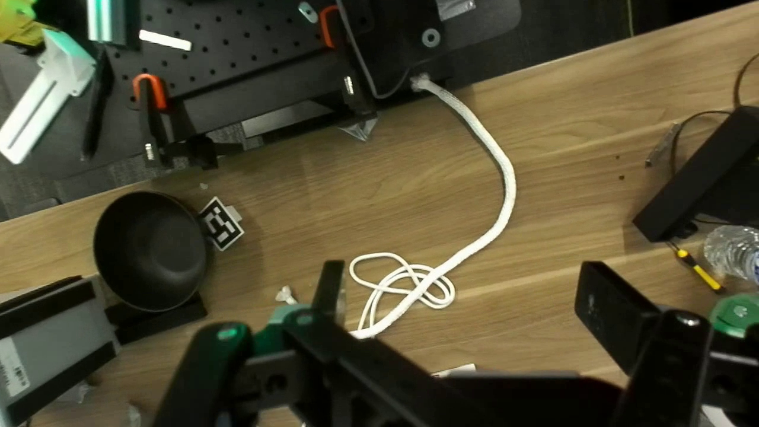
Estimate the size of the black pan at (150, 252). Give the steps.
True size ≈ 17.0 cm
Opposite edges: (101, 215), (199, 286)
Apparent size = sqrt((199 - 101)^2 + (286 - 215)^2) = 121 px
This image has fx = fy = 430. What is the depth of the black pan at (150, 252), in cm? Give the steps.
Depth = focal length * true size / apparent size = 430 * 17.0 / 121 = 60.4 cm
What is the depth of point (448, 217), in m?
0.62
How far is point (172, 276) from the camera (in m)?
0.66
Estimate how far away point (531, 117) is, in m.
0.59
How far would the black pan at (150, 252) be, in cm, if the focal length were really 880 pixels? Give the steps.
Depth = focal length * true size / apparent size = 880 * 17.0 / 121 = 123.6 cm
